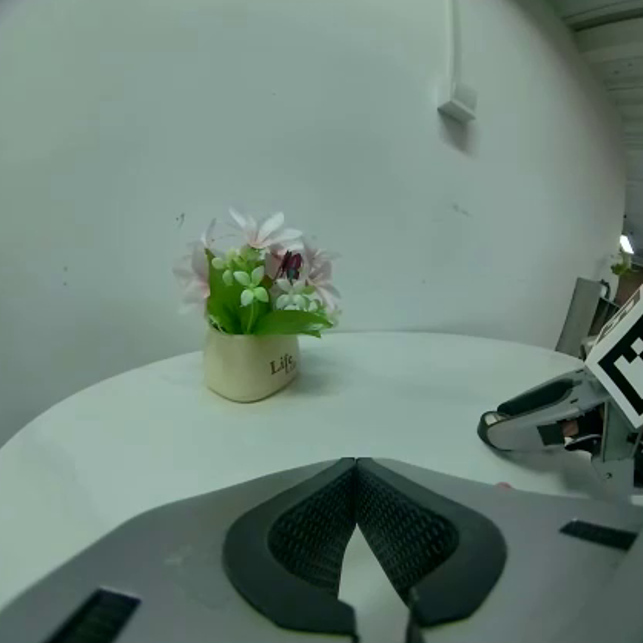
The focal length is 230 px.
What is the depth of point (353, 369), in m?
0.350
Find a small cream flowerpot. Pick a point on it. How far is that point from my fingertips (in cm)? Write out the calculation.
Where the fingertips would meet: at (363, 453), depth ≈ 11.0 cm
Small cream flowerpot: at (244, 367), depth ≈ 23.2 cm
Ahead = object depth - fingertip depth = 23.2 - 11.0 = 12.2 cm
Right of the fingertips ≈ -11.7 cm
Down from the fingertips ≈ -3.2 cm
Distance = sqrt(ahead^2 + right^2 + down^2) = sqrt(12.2^2 + (-11.7)^2 + (-3.2)^2) = 17.2 cm
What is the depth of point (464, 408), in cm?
27.7
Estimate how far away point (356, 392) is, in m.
0.294
